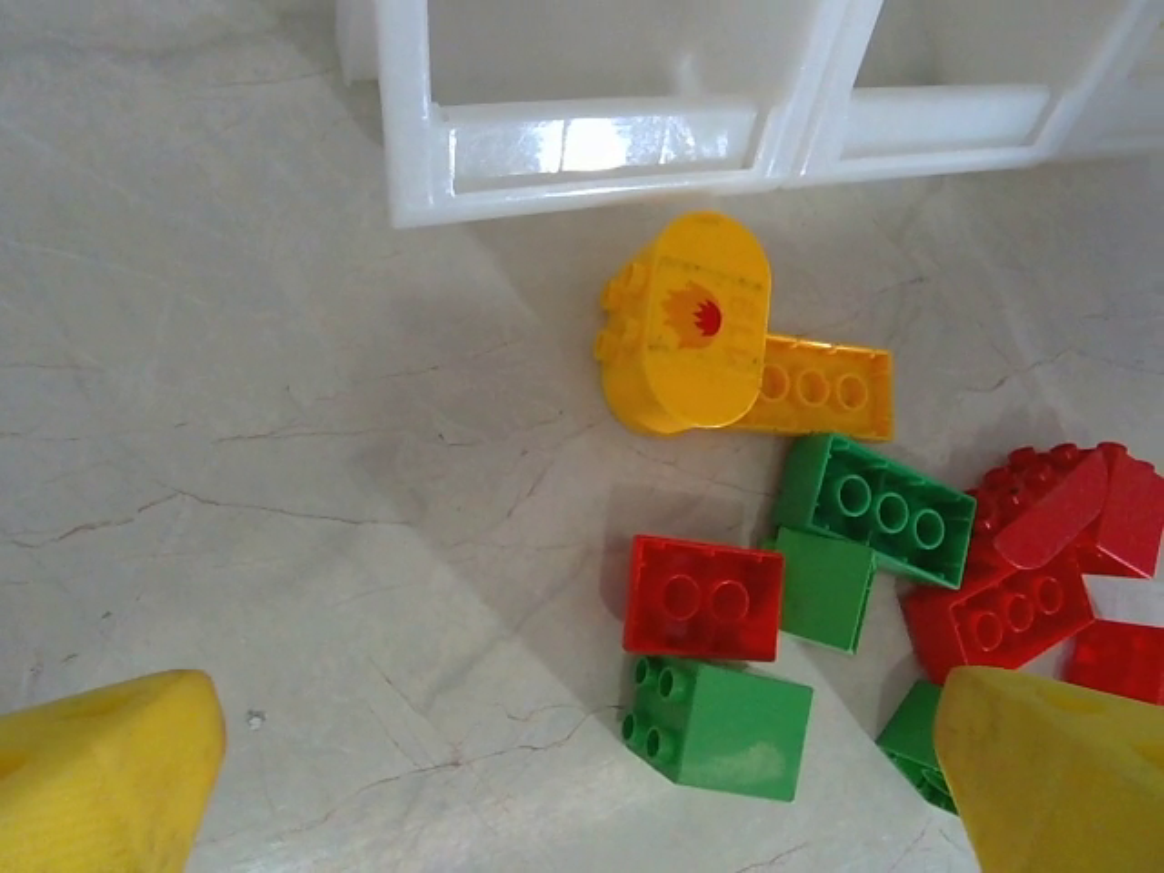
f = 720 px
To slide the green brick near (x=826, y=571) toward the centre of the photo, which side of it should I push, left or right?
Right
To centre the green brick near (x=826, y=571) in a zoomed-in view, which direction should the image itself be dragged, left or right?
Left
